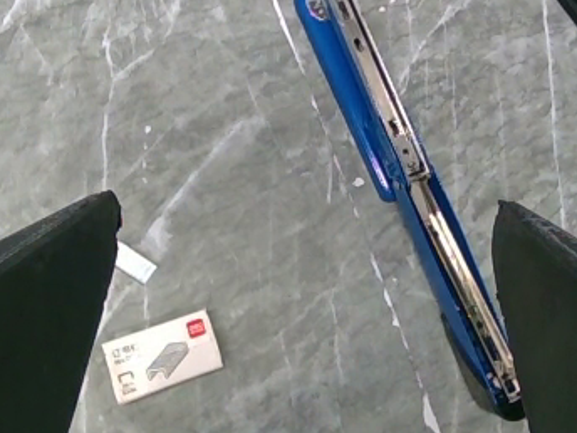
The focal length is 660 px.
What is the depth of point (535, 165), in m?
0.436
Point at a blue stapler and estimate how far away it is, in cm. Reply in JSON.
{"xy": [405, 177], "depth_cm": 38.0}
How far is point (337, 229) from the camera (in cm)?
38.9
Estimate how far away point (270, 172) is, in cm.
38.9
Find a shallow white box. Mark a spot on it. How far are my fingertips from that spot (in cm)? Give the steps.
Where the fingertips would meet: at (303, 213), depth ≈ 14.9 cm
Shallow white box: at (155, 358), depth ≈ 32.8 cm
Ahead = object depth − fingertip depth = 32.8 − 14.9 = 17.9 cm
Right of the fingertips ≈ -8.2 cm
Down from the fingertips ≈ 9.4 cm
Straight-line distance = √(ahead² + right² + down²) = √(17.9² + (-8.2)² + 9.4²) = 21.8 cm
